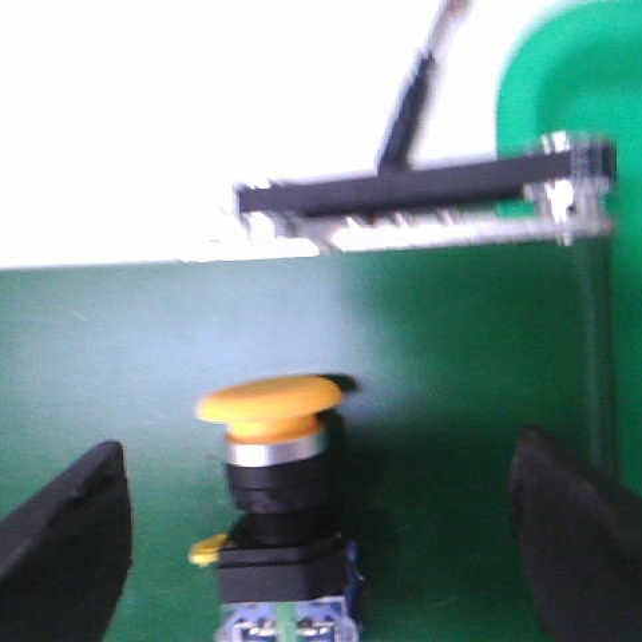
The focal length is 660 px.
Which direction, left or right, must x grow across the image so that the button @ (280, 515) gets a larger x than the green belt @ (52, 361)?

right

Cropping in from just one edge, from which edge, bottom or top, would the green belt @ (52, 361) survive longer than the button @ (280, 515)?

bottom

For someone opposite the camera, to bring the button @ (280, 515) closer to the green belt @ (52, 361), should I say move it to your right or left?

right

